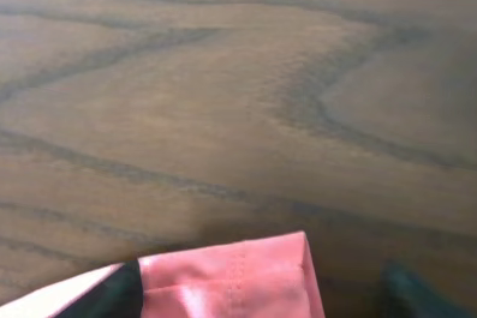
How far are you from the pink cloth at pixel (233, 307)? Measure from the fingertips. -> About 0.008 m straight-line.
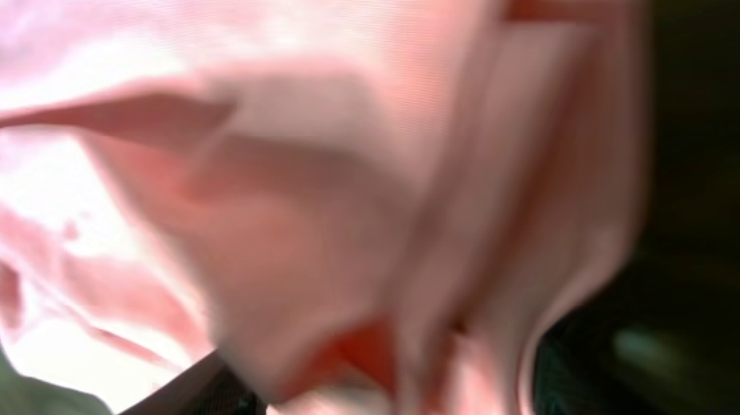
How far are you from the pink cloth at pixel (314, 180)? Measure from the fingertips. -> About 0.045 m straight-line.
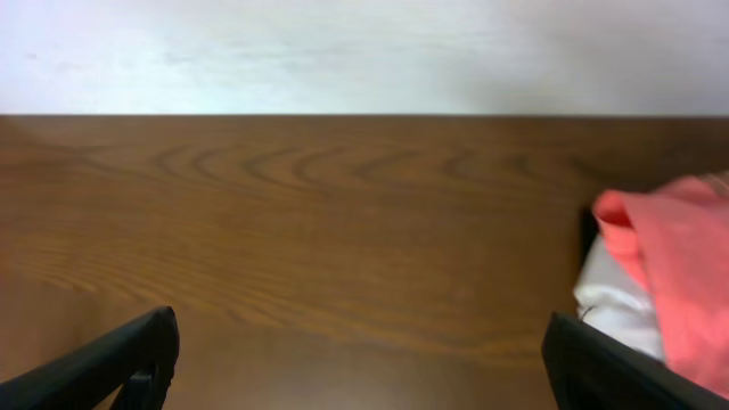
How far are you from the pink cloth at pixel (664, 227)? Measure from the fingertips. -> About 0.335 m straight-line.
